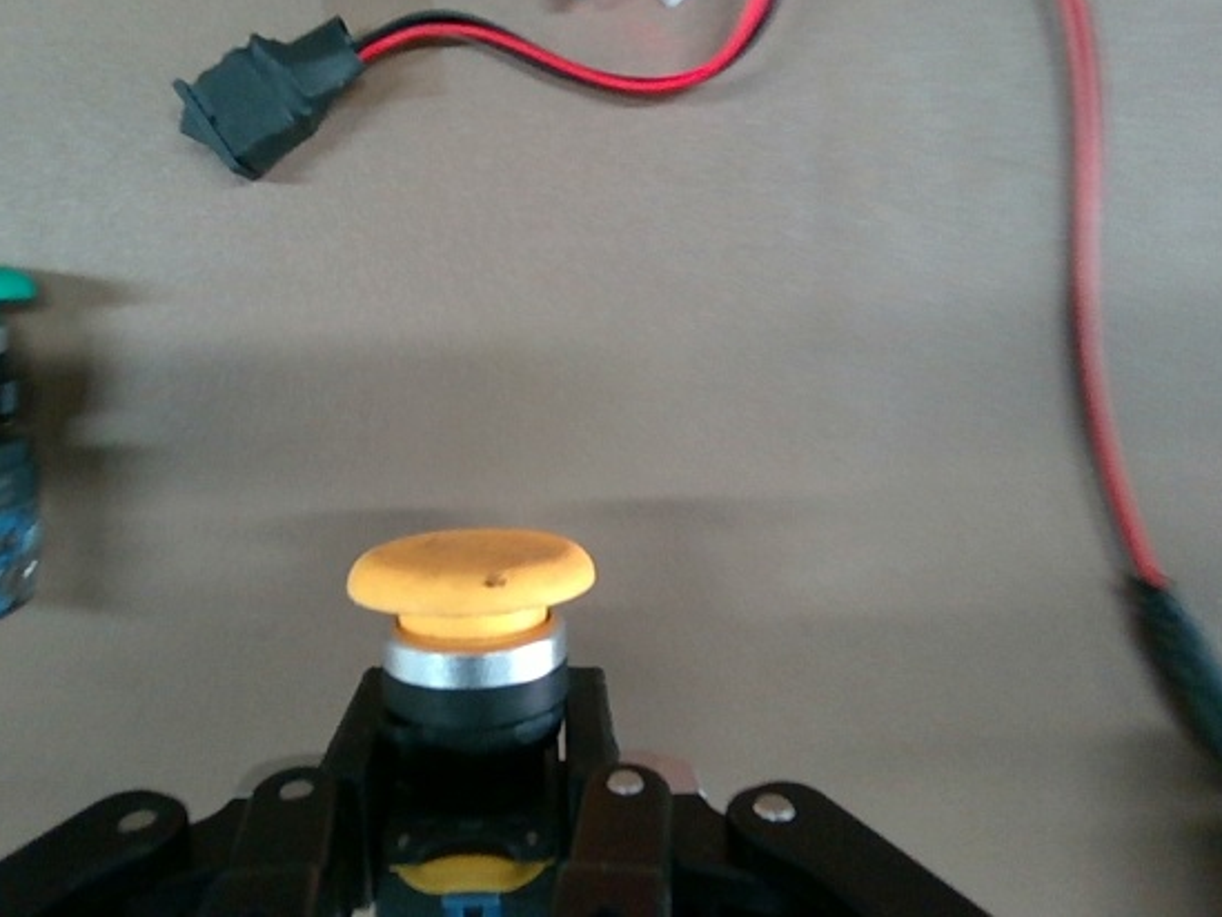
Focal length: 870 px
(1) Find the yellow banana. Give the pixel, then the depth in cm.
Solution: There isn't a yellow banana in this view.
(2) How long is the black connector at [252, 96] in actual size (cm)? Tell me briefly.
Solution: About 3.6cm, I think.
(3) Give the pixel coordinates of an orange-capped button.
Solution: [470, 619]
